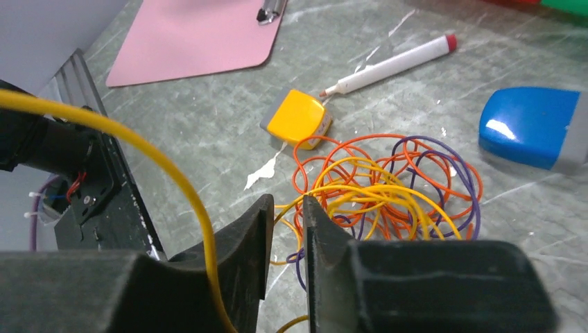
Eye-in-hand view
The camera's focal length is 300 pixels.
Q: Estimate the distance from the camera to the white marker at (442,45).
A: About 8.8 inches
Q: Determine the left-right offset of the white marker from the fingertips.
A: Right by 4.4 inches
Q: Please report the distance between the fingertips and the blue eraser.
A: About 5.8 inches
